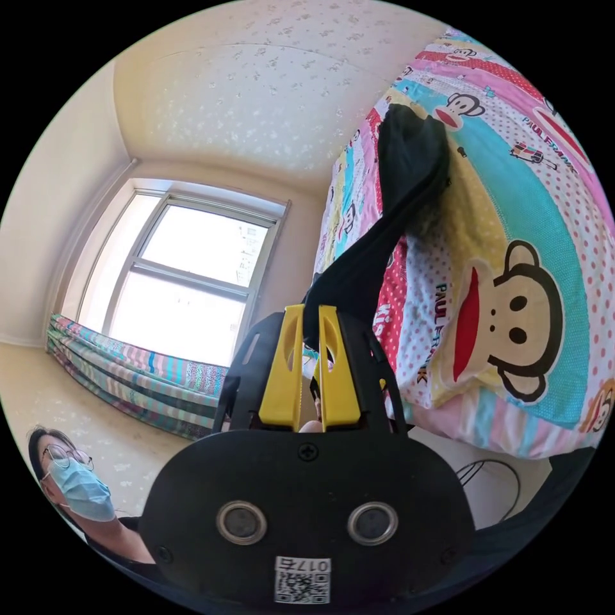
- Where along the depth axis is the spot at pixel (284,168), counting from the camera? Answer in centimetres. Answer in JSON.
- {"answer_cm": 129}
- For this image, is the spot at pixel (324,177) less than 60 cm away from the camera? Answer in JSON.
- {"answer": false}
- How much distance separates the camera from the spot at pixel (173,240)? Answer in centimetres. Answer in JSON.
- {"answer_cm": 127}
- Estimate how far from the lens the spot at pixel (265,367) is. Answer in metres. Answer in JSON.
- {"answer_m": 0.08}
